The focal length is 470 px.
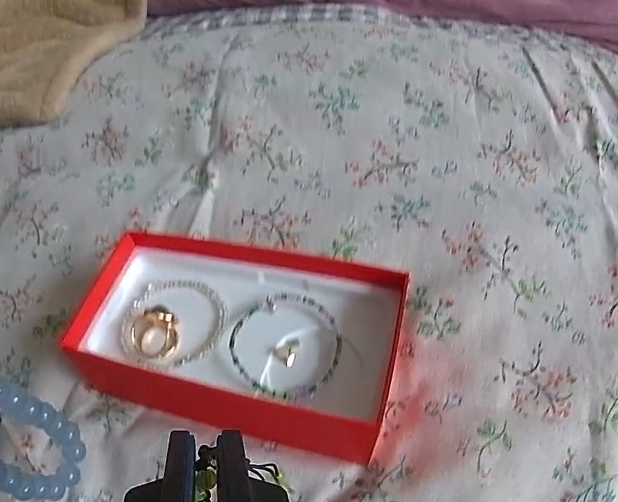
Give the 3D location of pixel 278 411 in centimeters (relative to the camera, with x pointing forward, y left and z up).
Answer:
(22.8, 1.4, -8.0)

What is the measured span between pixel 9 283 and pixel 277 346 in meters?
0.264

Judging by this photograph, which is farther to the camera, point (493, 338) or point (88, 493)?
point (493, 338)

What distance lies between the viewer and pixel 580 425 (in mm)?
256

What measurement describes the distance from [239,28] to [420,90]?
24.8 cm

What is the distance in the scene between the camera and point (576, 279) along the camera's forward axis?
32.8 cm

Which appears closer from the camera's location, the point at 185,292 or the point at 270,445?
the point at 270,445

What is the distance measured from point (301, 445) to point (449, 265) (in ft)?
0.569

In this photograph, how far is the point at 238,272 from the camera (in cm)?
30.3

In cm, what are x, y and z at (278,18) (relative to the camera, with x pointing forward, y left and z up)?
(56.2, 2.6, 30.2)

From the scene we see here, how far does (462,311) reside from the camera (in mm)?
319

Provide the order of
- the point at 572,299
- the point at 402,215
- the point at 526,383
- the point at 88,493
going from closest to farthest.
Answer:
the point at 88,493
the point at 526,383
the point at 572,299
the point at 402,215

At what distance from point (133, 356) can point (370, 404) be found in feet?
0.467

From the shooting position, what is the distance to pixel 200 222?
38.1cm

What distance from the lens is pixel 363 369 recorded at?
0.843 ft

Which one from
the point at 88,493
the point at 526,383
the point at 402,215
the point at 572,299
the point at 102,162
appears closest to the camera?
the point at 88,493

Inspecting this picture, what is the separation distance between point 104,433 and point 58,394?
0.162 ft

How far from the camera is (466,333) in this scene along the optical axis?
1.010 ft

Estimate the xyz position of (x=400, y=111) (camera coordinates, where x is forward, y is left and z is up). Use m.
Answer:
(0.437, -0.091, 0.134)

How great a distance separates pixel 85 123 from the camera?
48.1 centimetres

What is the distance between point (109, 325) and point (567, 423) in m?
0.304

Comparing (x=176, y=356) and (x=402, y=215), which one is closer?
(x=176, y=356)

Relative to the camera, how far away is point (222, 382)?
256 millimetres
